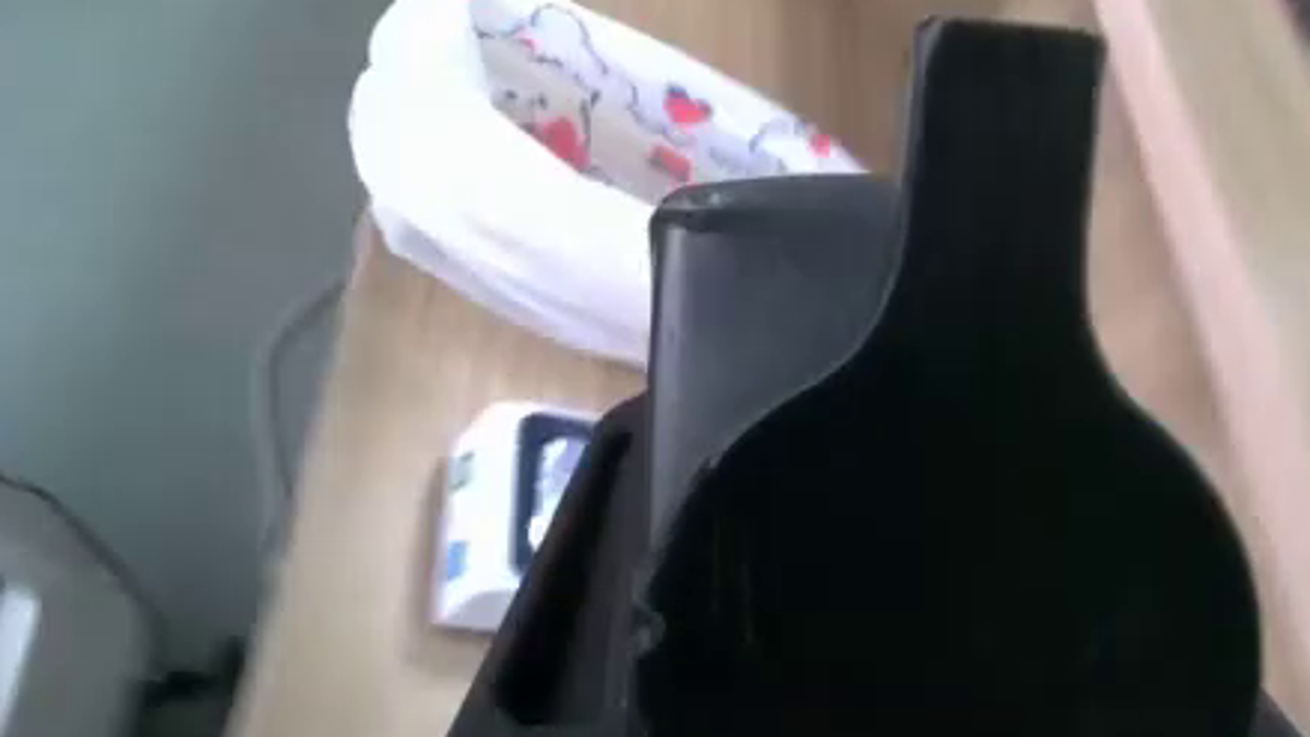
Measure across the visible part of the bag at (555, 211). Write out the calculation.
Real size ≈ 17.4 cm
Edge pixels: (502, 312), (650, 36)
Size in pixels = √((650 - 502)² + (312 - 36)²) = 313 px
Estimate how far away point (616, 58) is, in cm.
53.9
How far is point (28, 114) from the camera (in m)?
1.17
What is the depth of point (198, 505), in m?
1.09
